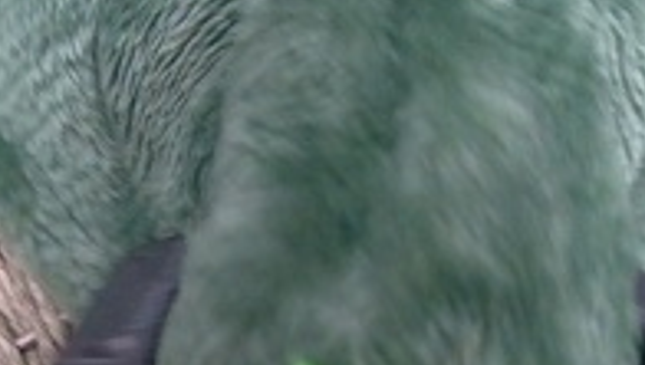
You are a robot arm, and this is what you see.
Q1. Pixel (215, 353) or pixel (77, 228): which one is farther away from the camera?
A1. Pixel (77, 228).

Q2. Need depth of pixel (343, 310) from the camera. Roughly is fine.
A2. Approx. 69 millimetres.

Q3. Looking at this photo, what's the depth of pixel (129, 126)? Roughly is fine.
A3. Approx. 92 millimetres.

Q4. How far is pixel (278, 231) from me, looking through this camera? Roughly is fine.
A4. Approx. 72 millimetres.

